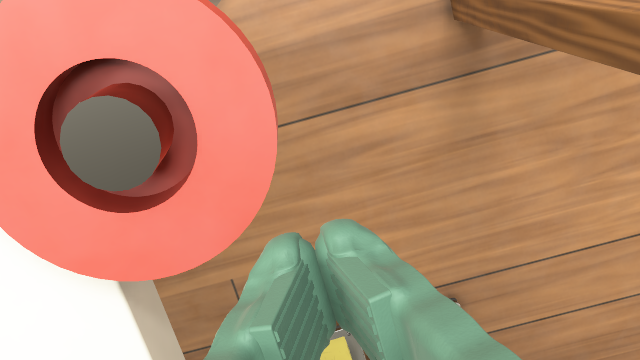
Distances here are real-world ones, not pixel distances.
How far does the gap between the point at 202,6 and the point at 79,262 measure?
0.113 meters

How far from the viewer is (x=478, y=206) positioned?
3.649 feet

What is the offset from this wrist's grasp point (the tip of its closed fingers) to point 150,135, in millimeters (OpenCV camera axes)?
(-63, -43, 43)

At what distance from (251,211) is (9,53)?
0.104 m

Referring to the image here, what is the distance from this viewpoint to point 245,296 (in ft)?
0.501

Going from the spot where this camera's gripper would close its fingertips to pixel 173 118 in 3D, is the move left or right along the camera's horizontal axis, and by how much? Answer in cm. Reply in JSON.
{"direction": "left", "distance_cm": 6.0}

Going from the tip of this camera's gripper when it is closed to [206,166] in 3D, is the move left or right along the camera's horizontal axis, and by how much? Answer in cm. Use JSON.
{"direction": "left", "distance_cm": 4.5}

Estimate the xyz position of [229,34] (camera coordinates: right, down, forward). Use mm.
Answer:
(-32, -52, 215)

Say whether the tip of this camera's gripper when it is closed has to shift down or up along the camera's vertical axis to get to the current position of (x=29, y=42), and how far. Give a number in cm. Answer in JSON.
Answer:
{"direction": "up", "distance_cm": 7.6}

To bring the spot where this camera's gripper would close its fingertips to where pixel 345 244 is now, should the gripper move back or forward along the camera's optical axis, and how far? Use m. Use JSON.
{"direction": "back", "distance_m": 0.020}

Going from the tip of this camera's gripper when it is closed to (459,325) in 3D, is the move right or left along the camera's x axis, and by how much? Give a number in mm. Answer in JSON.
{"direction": "right", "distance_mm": 26}

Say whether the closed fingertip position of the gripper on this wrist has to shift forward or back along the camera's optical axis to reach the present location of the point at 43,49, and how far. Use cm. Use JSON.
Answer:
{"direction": "forward", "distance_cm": 3.9}

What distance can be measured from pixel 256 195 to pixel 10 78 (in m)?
0.098

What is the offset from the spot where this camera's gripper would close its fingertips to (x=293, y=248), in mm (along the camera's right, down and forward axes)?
(-8, -9, -17)

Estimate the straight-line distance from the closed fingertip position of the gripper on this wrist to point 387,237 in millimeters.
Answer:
961

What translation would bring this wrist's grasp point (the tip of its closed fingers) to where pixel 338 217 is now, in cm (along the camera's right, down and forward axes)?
(3.3, 4.2, 93.2)

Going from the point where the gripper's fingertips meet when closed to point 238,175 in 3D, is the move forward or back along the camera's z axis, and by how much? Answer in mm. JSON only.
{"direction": "forward", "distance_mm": 58}

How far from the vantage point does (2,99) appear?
21.9cm

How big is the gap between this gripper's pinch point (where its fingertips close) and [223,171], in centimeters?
7.5

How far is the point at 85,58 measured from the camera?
8.48 inches
